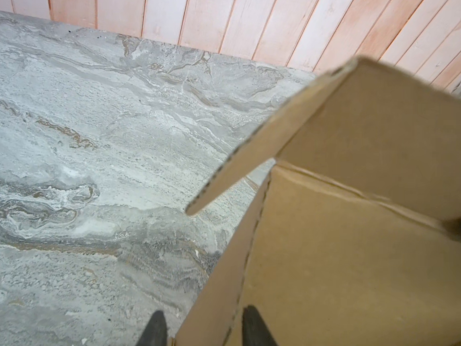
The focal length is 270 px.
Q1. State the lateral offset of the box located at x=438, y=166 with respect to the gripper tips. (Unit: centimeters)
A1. right 7.0

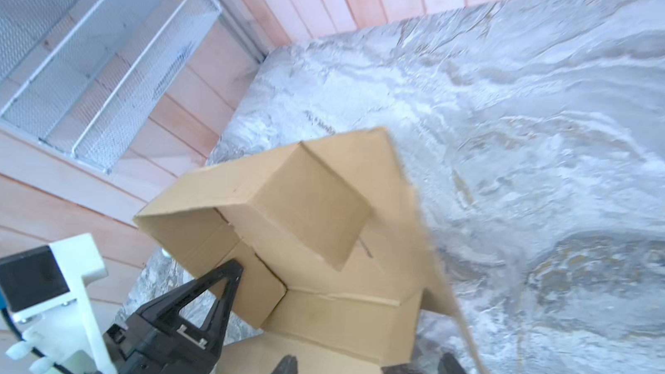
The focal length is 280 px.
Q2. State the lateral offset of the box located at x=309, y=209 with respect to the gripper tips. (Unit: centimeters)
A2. left 3.1

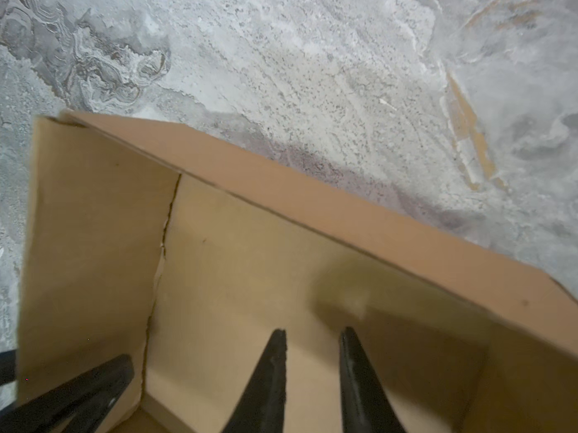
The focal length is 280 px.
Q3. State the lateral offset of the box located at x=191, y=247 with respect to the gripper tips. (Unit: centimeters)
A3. left 6.2

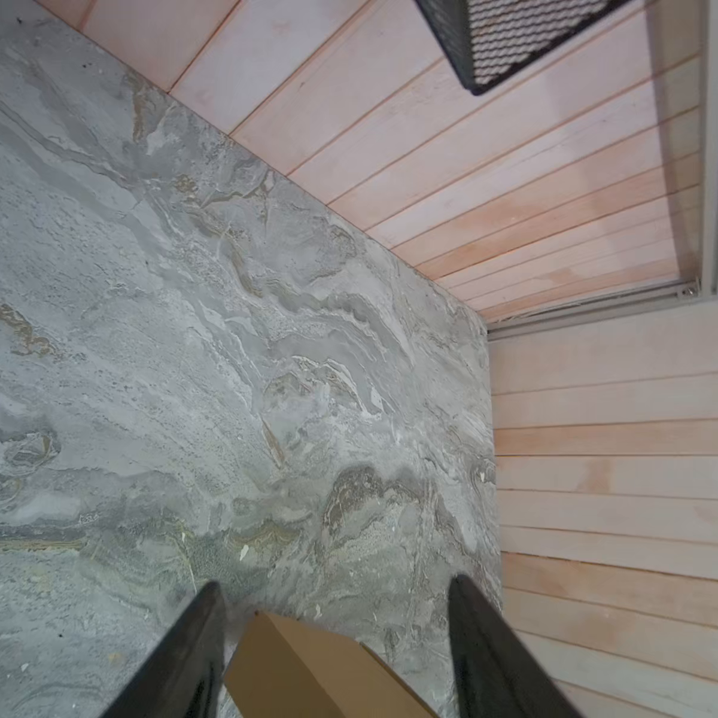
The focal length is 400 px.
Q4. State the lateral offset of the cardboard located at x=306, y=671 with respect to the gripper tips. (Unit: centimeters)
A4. left 2.1

